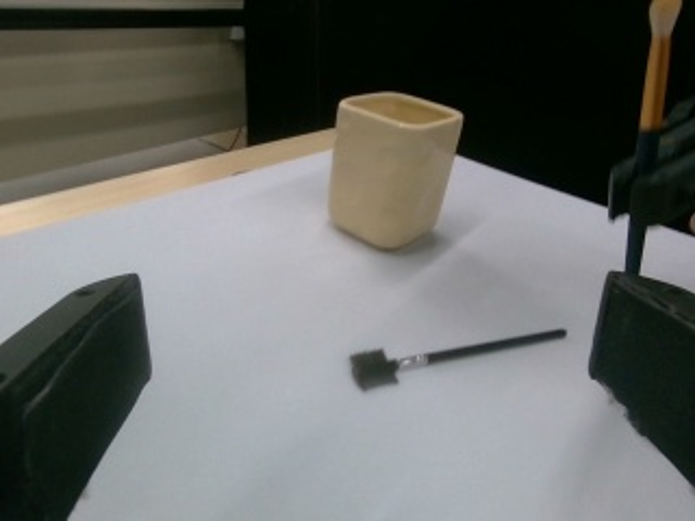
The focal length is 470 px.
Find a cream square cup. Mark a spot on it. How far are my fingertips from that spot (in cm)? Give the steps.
Where the fingertips would meet: at (362, 292), depth ≈ 11.4 cm
Cream square cup: at (394, 168), depth ≈ 35.6 cm
Ahead = object depth - fingertip depth = 35.6 - 11.4 = 24.2 cm
Right of the fingertips ≈ 4.5 cm
Down from the fingertips ≈ -7.7 cm
Straight-line distance = √(ahead² + right² + down²) = √(24.2² + 4.5² + (-7.7)²) = 25.8 cm
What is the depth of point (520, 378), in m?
0.29
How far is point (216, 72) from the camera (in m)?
1.71
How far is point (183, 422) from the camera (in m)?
0.24
